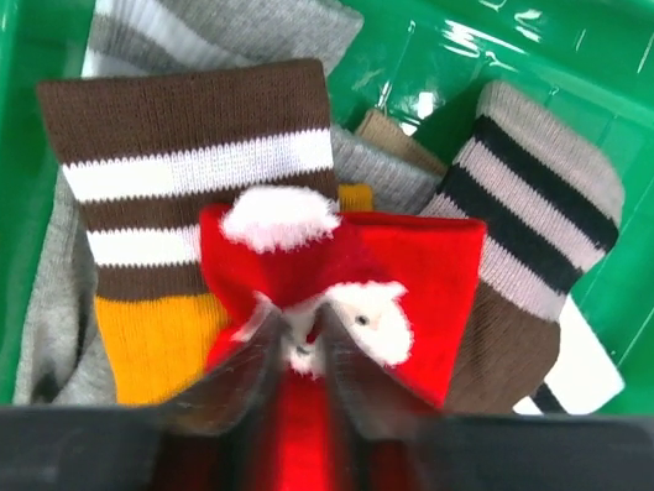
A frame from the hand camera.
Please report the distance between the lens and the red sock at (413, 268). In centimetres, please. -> Depth: 12.7 centimetres.
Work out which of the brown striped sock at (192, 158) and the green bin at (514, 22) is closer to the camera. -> Closer: the brown striped sock
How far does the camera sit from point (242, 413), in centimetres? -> The camera is 7.0 centimetres from point (242, 413).
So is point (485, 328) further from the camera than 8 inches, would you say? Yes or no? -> No.
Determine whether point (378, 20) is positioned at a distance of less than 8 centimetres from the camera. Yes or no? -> No.
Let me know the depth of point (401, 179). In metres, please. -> Approximately 0.142 metres.
